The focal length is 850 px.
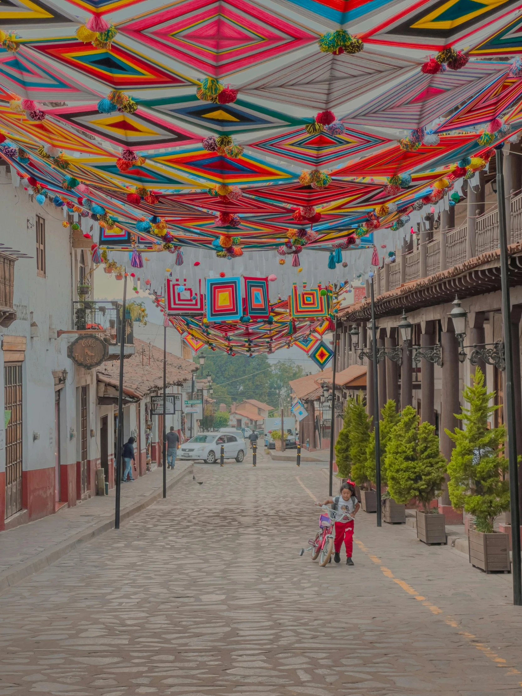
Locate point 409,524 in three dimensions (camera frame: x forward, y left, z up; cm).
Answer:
(1873, -327, -389)

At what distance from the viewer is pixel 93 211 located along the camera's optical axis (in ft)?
25.9

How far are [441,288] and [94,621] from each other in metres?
10.7

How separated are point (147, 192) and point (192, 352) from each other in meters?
73.0

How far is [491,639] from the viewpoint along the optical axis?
819cm

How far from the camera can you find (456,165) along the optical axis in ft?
22.9

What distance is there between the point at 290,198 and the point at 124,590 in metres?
6.34

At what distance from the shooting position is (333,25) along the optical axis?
4.29 meters

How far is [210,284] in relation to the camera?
16.5m

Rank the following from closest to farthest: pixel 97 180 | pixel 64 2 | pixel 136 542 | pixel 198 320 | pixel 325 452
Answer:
pixel 64 2 < pixel 97 180 < pixel 136 542 < pixel 198 320 < pixel 325 452

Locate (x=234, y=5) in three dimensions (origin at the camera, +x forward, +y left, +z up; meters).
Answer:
(4.23, 0.13, 1.70)

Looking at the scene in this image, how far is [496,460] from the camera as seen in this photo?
12.8 m

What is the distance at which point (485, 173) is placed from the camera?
17.6 meters

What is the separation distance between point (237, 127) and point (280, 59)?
2.83 feet

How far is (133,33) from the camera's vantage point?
4.43 meters

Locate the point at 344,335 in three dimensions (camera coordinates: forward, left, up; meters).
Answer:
(45.00, -4.42, 0.66)

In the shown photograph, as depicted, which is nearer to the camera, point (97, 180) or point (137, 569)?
point (97, 180)

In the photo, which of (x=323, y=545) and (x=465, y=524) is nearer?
(x=323, y=545)

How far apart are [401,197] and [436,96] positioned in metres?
2.22

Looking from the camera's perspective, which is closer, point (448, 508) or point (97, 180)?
point (97, 180)

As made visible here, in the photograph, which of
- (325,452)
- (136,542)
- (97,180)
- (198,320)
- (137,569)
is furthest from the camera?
(325,452)

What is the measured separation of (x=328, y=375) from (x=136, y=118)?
128 ft

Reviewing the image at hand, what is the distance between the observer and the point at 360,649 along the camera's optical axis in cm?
775
